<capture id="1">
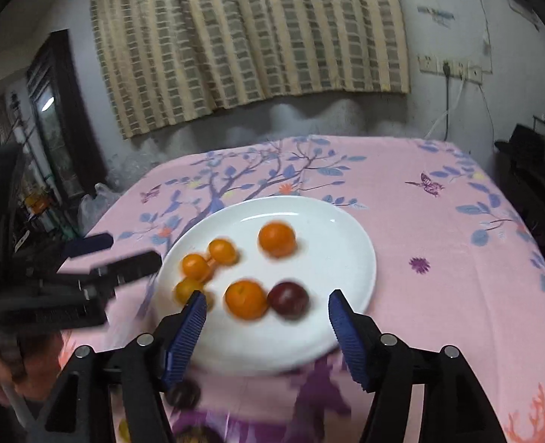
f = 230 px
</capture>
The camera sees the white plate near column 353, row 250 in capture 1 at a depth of 25.1 centimetres.
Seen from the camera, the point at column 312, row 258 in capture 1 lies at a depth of 27.2 centimetres.
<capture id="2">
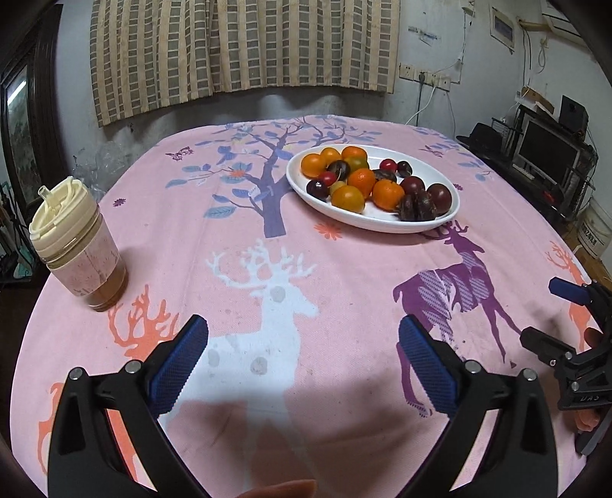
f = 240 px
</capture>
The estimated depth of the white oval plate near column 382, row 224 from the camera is 22.4 centimetres.
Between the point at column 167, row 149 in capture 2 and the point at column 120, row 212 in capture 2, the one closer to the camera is the point at column 120, row 212 in capture 2.
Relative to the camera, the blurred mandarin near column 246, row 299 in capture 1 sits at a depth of 20.7 centimetres.
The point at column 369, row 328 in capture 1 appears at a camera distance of 8.0 centimetres.
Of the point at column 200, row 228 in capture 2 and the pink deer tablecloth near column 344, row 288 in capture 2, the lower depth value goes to the pink deer tablecloth near column 344, row 288 in capture 2.
